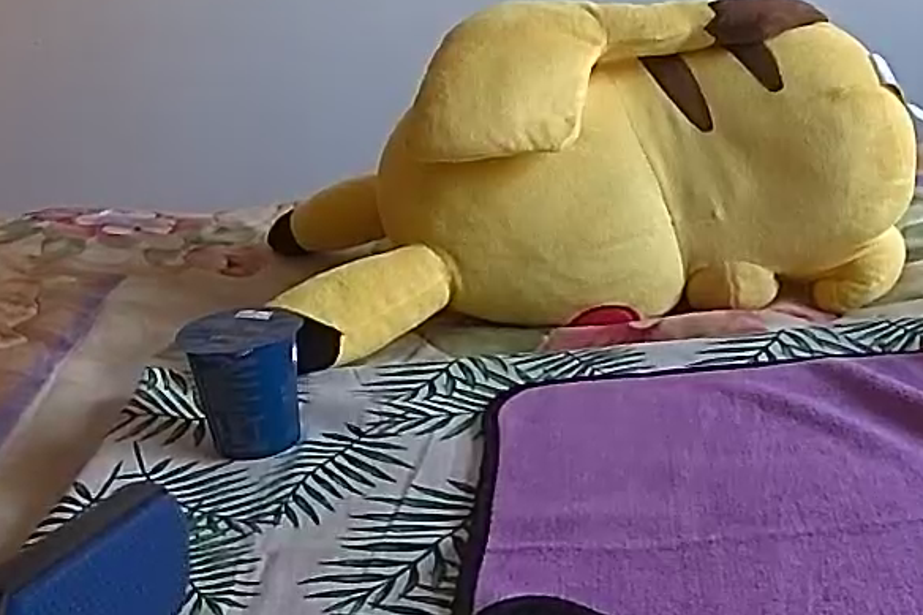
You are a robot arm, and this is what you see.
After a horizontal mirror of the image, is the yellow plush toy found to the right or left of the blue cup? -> left
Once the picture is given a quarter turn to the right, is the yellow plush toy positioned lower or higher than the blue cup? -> lower
